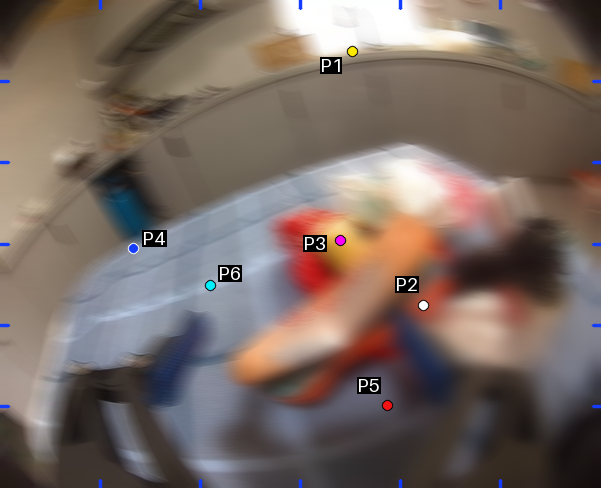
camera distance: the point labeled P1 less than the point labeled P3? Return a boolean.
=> False
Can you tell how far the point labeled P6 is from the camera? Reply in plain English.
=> I'd say 26.9 cm.
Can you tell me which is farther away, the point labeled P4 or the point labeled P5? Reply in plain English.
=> The point labeled P4 is further.
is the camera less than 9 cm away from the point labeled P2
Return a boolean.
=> False
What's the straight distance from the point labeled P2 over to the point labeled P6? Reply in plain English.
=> Roughly 23.5 cm in a straight line.
